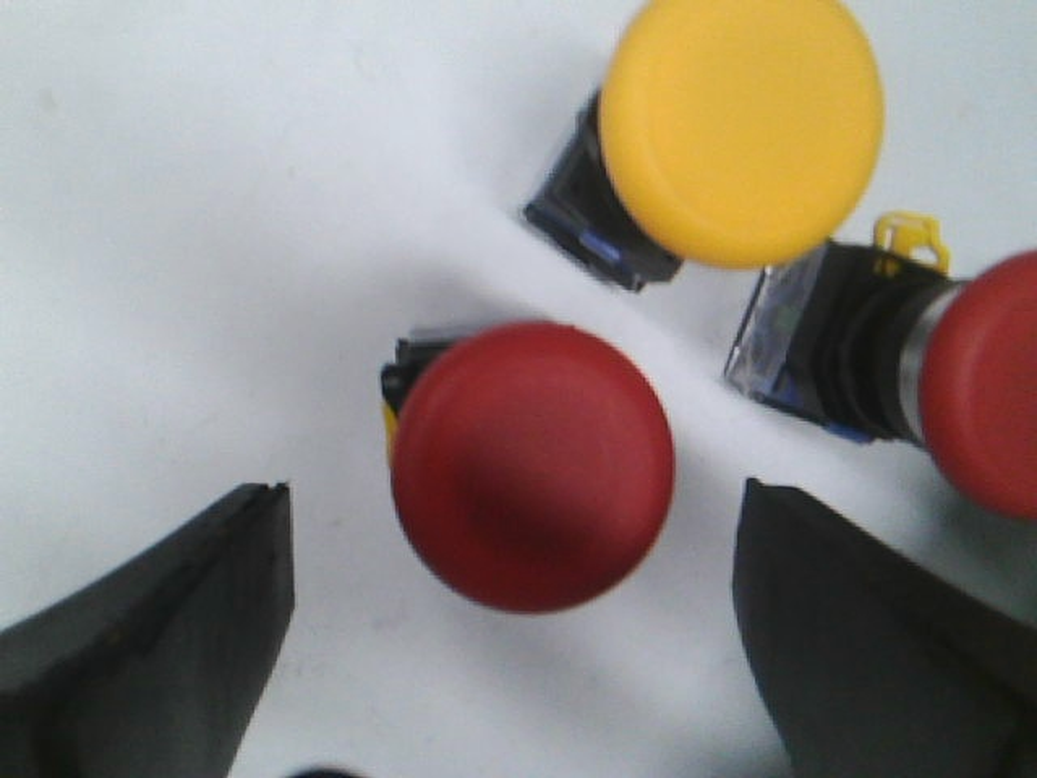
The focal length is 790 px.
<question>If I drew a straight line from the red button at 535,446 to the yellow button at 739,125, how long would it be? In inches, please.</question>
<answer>2.0</answer>
